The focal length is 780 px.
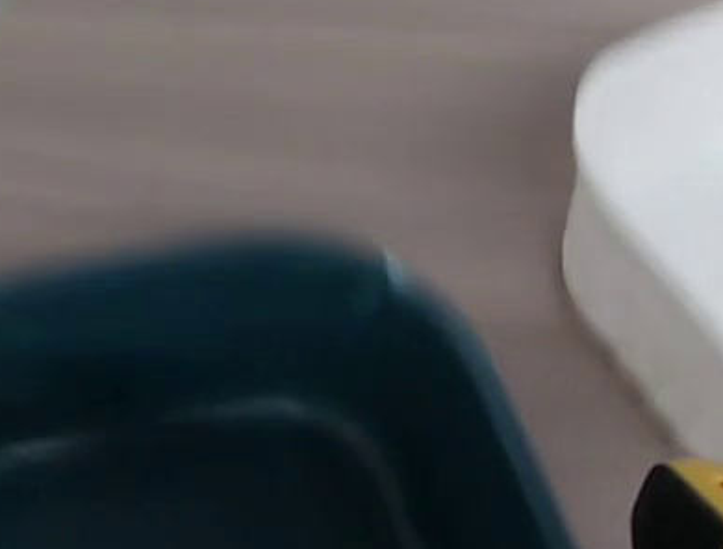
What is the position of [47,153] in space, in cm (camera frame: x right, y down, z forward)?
(-12.0, -4.5, 28.0)

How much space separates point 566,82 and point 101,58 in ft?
0.667

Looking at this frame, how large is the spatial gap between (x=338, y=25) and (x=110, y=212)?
14.0 cm

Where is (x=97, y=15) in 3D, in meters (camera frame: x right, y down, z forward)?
(-0.121, -0.118, 0.332)

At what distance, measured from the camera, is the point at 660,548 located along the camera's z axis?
95 millimetres

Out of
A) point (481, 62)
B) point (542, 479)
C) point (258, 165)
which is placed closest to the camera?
point (542, 479)

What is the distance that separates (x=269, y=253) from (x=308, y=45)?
0.574 feet

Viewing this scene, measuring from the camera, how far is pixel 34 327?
175 millimetres

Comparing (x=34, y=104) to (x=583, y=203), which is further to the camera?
(x=34, y=104)

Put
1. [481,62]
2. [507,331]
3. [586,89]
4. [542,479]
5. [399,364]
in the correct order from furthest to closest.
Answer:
[481,62] → [507,331] → [586,89] → [399,364] → [542,479]

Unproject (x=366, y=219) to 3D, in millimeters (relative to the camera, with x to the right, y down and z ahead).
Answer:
(2, -19, 273)

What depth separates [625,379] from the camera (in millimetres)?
242

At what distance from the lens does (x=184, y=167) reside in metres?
0.281

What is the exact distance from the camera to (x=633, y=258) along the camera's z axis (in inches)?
7.77

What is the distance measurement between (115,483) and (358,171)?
5.62 inches

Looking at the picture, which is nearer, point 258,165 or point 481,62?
point 258,165

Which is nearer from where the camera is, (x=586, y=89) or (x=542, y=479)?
(x=542, y=479)

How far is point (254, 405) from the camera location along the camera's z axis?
226 millimetres

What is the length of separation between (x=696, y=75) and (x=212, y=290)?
0.638ft

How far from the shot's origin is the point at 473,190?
285 mm

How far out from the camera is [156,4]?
340 millimetres

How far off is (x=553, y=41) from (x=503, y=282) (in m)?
0.142

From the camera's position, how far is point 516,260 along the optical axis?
0.267m
